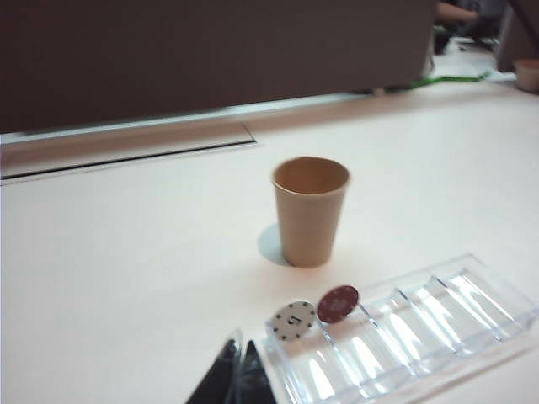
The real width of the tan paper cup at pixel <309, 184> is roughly 0.06 m.
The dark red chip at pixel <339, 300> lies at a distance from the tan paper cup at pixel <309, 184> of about 0.13 m.
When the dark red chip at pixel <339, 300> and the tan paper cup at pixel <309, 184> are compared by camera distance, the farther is the tan paper cup.
